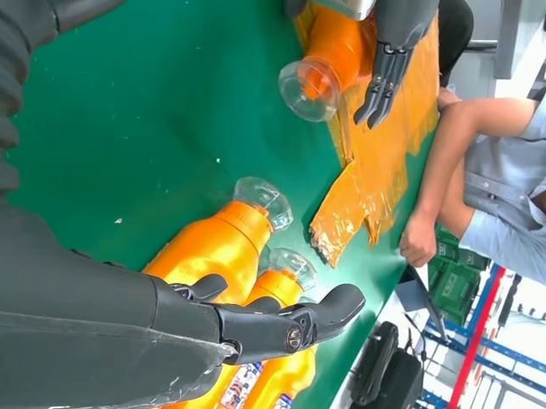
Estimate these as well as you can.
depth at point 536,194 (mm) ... 718
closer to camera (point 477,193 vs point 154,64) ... point 154,64
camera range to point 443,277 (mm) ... 2563
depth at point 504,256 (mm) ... 788
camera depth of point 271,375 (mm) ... 412
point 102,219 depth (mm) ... 257
